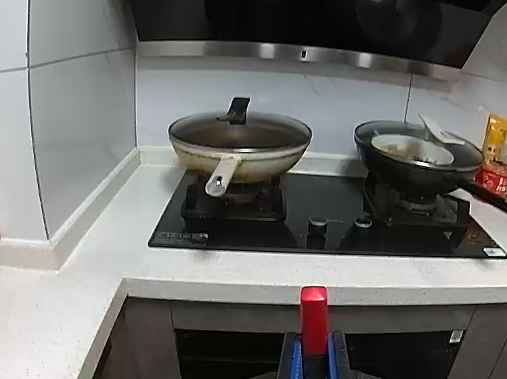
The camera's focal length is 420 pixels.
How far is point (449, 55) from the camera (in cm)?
101.7
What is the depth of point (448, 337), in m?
0.84
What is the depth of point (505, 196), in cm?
115.2
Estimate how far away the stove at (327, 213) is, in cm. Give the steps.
Actual size ≈ 72.0 cm
Opposite edges: (166, 208), (471, 218)
Apparent size = √((471 - 166)² + (218 - 208)²) = 305 px
Depth = focal length · actual size / apparent size = 420 · 72.0 / 305 = 99.1 cm
